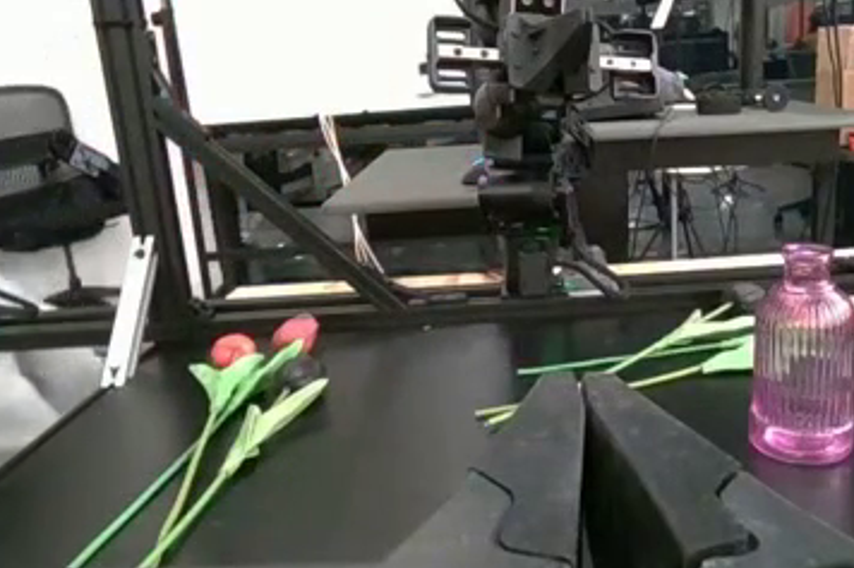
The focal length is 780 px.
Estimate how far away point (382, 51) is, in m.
3.21
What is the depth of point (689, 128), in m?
1.05
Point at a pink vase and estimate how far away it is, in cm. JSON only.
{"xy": [804, 317], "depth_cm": 45.2}
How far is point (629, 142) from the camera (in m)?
1.04
